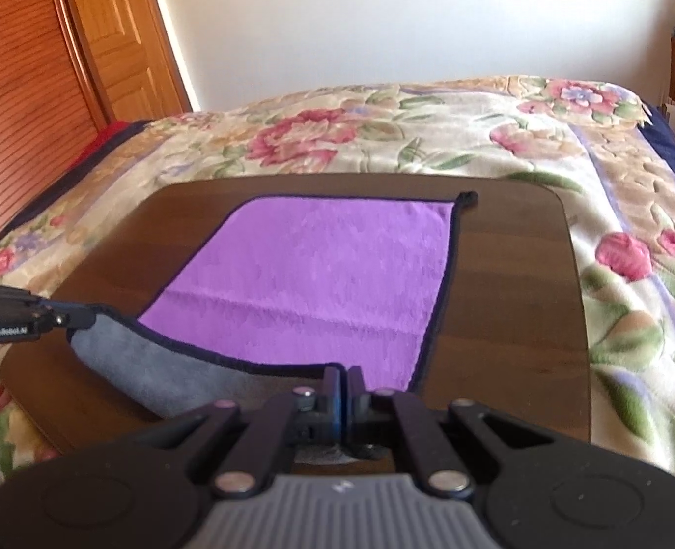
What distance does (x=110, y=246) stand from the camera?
1.668ft

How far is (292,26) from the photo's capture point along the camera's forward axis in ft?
4.761

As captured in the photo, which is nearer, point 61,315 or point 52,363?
point 61,315

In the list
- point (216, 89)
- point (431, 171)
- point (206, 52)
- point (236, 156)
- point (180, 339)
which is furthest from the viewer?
point (216, 89)

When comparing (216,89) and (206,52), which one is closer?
(206,52)

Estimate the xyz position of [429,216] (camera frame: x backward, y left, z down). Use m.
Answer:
(-0.376, -0.098, -0.062)

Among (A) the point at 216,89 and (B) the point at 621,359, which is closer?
(B) the point at 621,359

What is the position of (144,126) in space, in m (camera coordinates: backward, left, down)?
(-0.989, 0.626, -0.485)

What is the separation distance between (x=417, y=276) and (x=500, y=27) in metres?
1.467

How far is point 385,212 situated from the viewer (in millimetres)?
397

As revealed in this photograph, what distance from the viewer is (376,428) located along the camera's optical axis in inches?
3.55

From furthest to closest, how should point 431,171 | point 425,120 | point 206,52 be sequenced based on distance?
point 206,52 > point 425,120 > point 431,171

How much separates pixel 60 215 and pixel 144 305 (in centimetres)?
55.5

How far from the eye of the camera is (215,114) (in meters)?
1.027

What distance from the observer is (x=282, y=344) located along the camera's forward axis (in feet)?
0.934

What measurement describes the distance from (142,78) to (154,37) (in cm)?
27.3

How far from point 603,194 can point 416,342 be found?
34.7 cm

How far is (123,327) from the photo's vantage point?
253mm

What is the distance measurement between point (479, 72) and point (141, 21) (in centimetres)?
173.8

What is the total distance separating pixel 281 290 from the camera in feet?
1.089

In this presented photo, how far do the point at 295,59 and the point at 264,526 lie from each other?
189.0 cm

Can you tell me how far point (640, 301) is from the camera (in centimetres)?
24.3

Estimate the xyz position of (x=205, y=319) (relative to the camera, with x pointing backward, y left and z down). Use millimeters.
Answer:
(-324, 125, 41)
